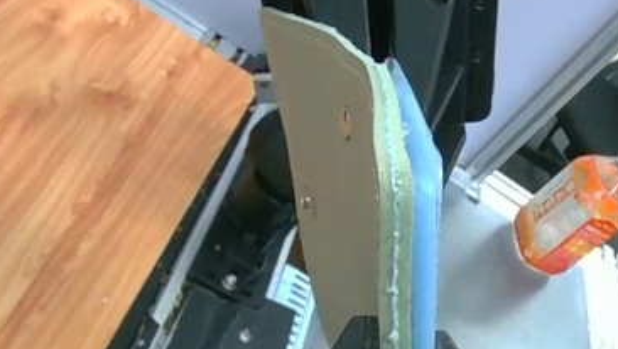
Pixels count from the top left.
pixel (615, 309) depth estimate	95.5 centimetres
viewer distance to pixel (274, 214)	66.9 centimetres
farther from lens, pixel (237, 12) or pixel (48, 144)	Pixel (237, 12)
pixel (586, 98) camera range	239.6 centimetres
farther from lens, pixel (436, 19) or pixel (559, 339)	Pixel (559, 339)
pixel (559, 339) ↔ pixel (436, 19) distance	76.6 centimetres
